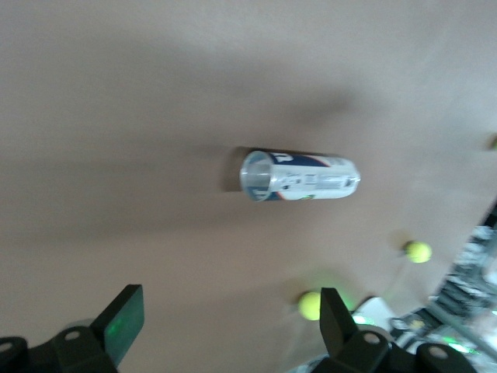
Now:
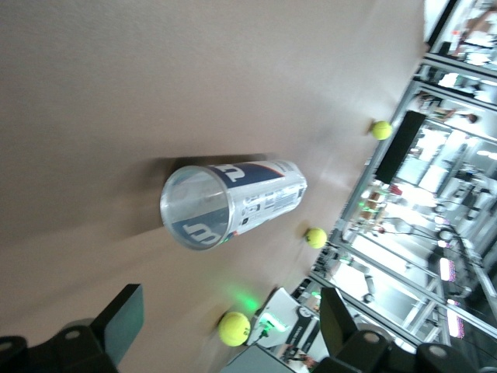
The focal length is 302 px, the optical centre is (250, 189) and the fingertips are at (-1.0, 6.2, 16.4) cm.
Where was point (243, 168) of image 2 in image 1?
[294, 156]
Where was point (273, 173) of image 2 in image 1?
[319, 163]
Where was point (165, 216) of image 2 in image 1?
[242, 180]
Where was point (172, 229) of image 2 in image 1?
[245, 190]
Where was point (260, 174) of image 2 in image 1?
[305, 161]
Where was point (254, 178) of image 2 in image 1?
[299, 162]
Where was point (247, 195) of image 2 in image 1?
[288, 171]
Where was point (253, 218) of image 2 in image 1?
[294, 188]
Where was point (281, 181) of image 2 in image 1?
[325, 169]
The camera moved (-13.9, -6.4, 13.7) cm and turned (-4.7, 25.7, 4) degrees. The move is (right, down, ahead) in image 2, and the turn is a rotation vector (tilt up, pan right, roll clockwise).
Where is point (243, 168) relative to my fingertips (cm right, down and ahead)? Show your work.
Match in image 1: (294, 156)
Lens distortion: small
With the camera's turn undone = (294, 156) rotated by (4.7, -25.7, -4) degrees = (151, 130)
Shift in x = 151 − 243 = -92 px
Pixels from centre = 151 − 250 = -99 px
Depth = (focal length × move right − pixels from centre × move ahead) / shift = (302 × (-13.9) − (-99) × 13.7) / (-92) = (-4197.8 − (-1356.3)) / (-92) = -2841.5 / (-92) = 30.9 cm
Right of the camera = (x − centre x) × depth / focal length = (243 − 250) × 30.9 / 302 = -0.7 cm
Down from the camera = (y − centre y) × depth / focal length = (168 − 189) × 30.9 / 302 = -2.1 cm
Offset = (right, down, depth) − fingertips = (-0.7, -2.1, 30.9) − (-1.0, 6.2, 16.4) = (0.3, -8.3, 14.5) cm
Would the fingertips close on that exact spot? no
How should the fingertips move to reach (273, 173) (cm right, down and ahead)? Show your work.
Match in image 1: (319, 163)
Lens distortion: small
With the camera's turn undone = (319, 163) rotated by (4.7, -25.7, -4) degrees = (178, 137)
Shift in x = 178 − 273 = -95 px
Pixels from centre = 178 − 250 = -72 px
Depth = (focal length × move right − pixels from centre × move ahead) / shift = (302 × (-13.9) − (-72) × 13.7) / (-95) = (-4197.8 − (-986.4)) / (-95) = -3211.4 / (-95) = 33.8 cm
Right of the camera = (x − centre x) × depth / focal length = (273 − 250) × 33.8 / 302 = 2.6 cm
Down from the camera = (y − centre y) × depth / focal length = (173 − 189) × 33.8 / 302 = -1.8 cm
Offset = (right, down, depth) − fingertips = (2.6, -1.8, 33.8) − (-1.0, 6.2, 16.4) = (3.6, -8.0, 17.4) cm
Would the fingertips close on that exact spot? no
